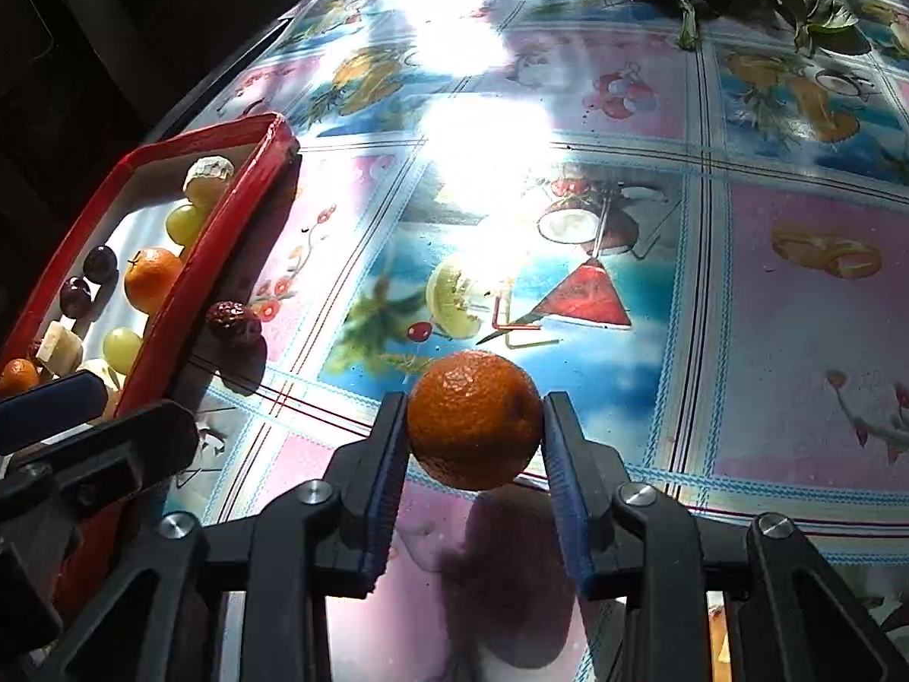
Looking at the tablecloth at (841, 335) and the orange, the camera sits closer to the orange.
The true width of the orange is 0.034 m.
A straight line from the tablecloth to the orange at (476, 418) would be 0.135 m long.
